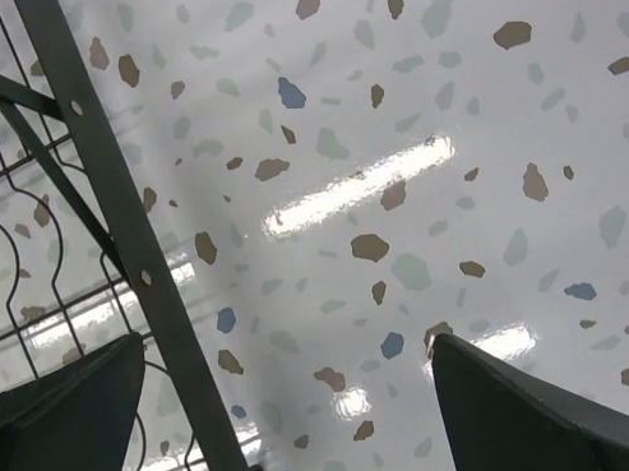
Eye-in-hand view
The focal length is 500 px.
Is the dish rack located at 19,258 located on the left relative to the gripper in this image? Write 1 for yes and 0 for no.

1

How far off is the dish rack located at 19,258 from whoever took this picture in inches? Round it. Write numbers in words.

thirteen inches

